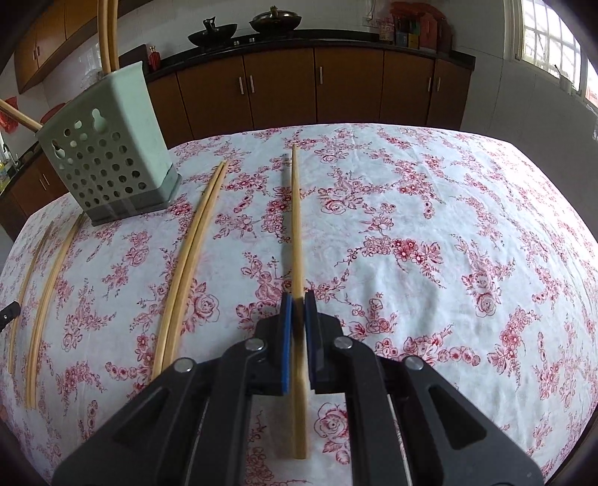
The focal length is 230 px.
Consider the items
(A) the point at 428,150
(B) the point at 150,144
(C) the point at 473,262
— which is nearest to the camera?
(C) the point at 473,262

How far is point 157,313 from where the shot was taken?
129 millimetres

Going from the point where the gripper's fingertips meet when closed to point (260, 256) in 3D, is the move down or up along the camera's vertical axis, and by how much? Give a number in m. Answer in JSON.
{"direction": "up", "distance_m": 0.028}

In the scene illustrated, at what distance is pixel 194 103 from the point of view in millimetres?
1029

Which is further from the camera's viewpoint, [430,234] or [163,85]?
[163,85]

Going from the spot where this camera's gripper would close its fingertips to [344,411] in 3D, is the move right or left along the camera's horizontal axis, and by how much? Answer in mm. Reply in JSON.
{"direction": "right", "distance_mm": 22}

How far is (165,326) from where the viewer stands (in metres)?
0.121

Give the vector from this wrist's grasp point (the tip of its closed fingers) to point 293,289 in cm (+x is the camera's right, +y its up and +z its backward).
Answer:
(-0.4, 0.9, -0.6)

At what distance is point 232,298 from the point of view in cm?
13.6

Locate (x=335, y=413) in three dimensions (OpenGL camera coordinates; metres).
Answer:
(0.019, -0.084, -0.090)

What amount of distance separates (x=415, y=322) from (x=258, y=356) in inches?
3.74

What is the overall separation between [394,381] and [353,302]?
0.221ft

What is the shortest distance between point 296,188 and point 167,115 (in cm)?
134.0

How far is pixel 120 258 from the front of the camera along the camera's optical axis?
0.160 m

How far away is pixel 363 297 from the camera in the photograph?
0.434ft

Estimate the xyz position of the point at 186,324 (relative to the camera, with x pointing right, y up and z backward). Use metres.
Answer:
(-0.069, -0.050, -0.125)

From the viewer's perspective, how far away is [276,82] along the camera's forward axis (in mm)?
1032

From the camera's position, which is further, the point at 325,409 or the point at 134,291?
the point at 134,291

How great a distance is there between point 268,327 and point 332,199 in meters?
0.129

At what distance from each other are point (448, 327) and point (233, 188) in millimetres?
210

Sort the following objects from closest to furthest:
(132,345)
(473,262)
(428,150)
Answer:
(132,345) < (473,262) < (428,150)

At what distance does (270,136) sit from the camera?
0.282 meters

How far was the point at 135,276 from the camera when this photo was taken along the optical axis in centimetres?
14.8

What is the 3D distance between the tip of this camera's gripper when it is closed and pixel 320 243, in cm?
5.1

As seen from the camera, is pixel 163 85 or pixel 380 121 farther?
pixel 380 121

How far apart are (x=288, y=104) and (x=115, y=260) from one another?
4.234 ft

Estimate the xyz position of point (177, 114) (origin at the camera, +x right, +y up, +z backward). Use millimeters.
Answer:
(-703, 758, -1051)
